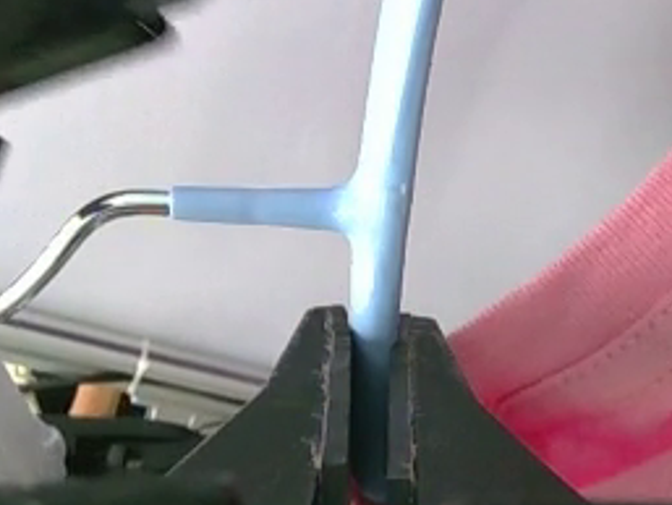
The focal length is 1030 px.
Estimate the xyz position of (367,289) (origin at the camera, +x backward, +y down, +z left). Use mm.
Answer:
(-123, 4, -4)

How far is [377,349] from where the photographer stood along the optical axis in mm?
124

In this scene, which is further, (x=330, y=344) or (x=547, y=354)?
(x=547, y=354)

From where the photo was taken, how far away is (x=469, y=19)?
66.1cm

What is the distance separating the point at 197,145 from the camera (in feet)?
2.321

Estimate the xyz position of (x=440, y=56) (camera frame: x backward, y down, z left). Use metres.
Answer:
(-0.677, -0.131, -0.070)

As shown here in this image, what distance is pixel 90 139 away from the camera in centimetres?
70.0

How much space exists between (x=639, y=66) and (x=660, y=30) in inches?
1.15

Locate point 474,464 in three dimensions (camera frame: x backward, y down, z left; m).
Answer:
(-0.087, 0.018, -0.012)

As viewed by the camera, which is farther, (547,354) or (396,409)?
(547,354)

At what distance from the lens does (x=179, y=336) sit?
0.792m

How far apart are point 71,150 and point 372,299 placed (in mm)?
614

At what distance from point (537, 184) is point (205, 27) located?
266 millimetres

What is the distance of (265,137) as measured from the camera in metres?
0.705

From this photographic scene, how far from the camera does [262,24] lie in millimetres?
652

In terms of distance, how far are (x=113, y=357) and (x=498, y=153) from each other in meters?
0.308

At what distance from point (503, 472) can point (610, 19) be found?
0.627 m

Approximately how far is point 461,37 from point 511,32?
3.3 cm

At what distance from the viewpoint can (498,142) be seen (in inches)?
28.44

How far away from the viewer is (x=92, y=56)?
8.00 inches
